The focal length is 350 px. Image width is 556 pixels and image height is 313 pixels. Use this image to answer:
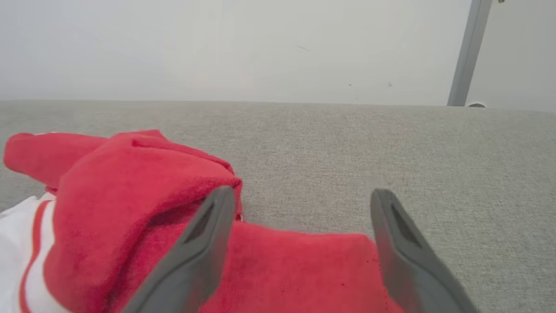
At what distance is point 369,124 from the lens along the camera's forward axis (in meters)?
0.337

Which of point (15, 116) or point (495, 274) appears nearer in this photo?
point (495, 274)

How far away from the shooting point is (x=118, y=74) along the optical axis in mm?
552

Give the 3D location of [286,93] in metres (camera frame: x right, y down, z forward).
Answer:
(0.014, -0.099, 0.537)

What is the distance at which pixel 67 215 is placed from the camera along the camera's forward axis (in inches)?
4.77

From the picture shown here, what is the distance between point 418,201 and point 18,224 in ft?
0.750

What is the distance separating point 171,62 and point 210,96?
77 millimetres

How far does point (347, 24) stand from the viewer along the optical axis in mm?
470

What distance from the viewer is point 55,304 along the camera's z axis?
117 mm

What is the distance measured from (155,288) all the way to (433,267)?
2.22 inches

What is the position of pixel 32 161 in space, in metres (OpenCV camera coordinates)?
(-0.126, 0.002, 0.183)

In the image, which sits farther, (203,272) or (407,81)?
(407,81)

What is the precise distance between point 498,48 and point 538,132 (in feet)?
0.882

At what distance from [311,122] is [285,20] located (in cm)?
20.6

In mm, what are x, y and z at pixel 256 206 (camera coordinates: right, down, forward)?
(-15, 36, 252)

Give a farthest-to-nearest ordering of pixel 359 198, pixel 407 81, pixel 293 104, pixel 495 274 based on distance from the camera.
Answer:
1. pixel 407 81
2. pixel 293 104
3. pixel 359 198
4. pixel 495 274

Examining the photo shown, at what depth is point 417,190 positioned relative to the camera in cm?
25.4

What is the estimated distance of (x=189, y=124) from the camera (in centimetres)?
36.0

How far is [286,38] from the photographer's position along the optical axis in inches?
19.31

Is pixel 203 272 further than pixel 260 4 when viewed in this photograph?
No

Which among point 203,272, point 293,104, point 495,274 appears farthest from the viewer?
point 293,104

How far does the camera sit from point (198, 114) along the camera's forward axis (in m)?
0.379

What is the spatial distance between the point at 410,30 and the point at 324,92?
15.1 cm
